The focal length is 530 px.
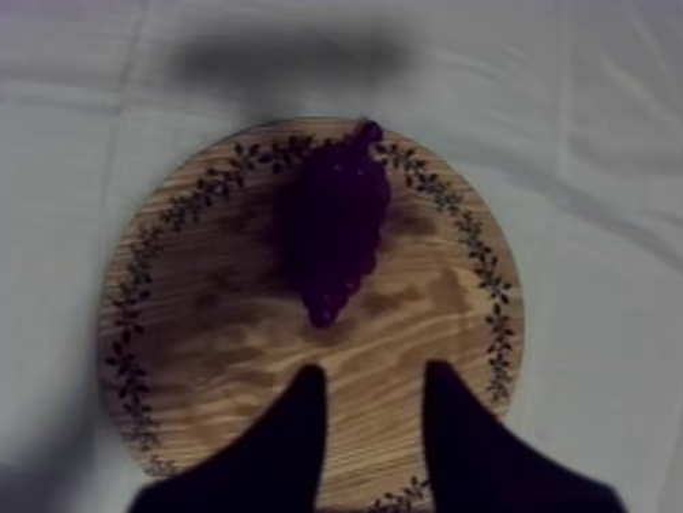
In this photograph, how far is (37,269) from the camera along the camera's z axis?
1.022 ft

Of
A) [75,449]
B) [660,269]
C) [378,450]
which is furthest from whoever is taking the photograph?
[660,269]

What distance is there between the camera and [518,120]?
0.38 m

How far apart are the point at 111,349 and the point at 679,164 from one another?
0.51 metres

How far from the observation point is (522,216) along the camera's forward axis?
39.0cm

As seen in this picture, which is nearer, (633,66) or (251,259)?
(251,259)

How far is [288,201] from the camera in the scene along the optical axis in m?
0.34

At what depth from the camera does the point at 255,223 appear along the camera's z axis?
0.34 meters

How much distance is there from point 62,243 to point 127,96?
0.10 meters

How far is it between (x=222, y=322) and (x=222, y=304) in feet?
0.04

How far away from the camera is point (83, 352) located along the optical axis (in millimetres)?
322

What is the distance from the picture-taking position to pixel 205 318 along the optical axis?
341mm

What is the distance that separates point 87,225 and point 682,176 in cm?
50.6

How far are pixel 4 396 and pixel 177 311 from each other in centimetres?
14.7

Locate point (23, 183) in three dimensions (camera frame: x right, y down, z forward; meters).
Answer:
(-0.213, -0.048, 0.306)

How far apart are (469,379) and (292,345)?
0.443ft

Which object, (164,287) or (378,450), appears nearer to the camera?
(164,287)

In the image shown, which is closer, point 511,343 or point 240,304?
point 240,304

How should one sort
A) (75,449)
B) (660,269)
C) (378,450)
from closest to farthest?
(75,449), (378,450), (660,269)

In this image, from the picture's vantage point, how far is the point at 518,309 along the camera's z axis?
0.39 metres

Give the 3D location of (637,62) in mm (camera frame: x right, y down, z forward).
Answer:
(268, -181, 408)

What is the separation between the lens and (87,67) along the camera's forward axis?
31.0 centimetres

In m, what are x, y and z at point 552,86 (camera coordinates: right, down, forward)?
(0.168, -0.139, 0.389)
